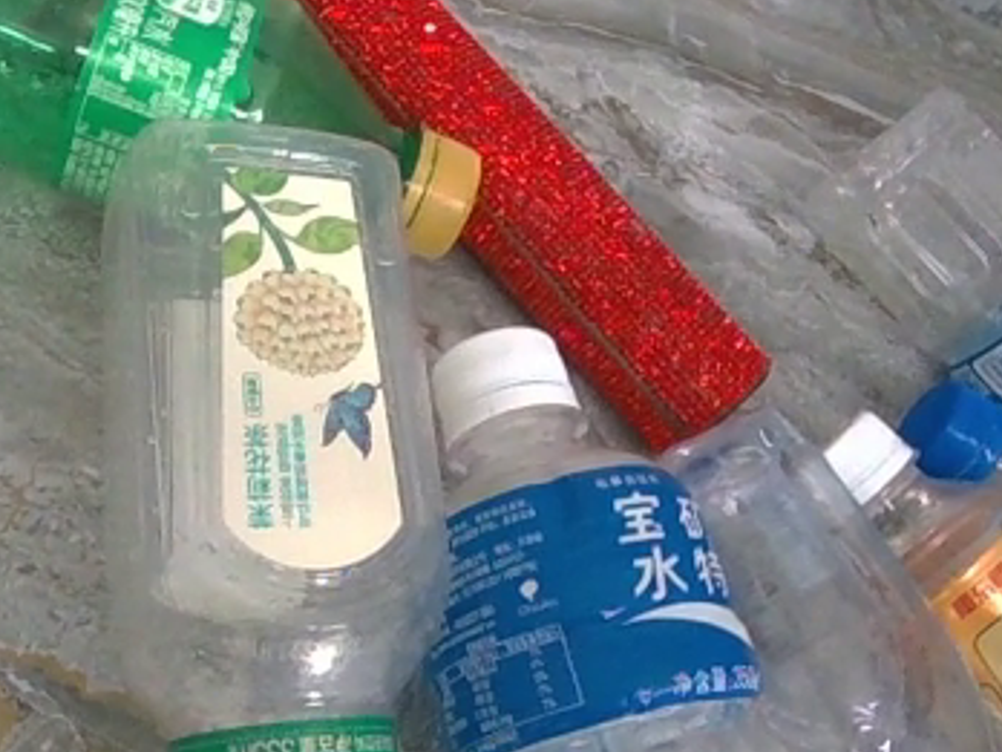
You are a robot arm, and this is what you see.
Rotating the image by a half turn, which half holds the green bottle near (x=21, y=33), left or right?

right

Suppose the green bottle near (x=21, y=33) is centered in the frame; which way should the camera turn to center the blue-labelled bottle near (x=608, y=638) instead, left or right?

right

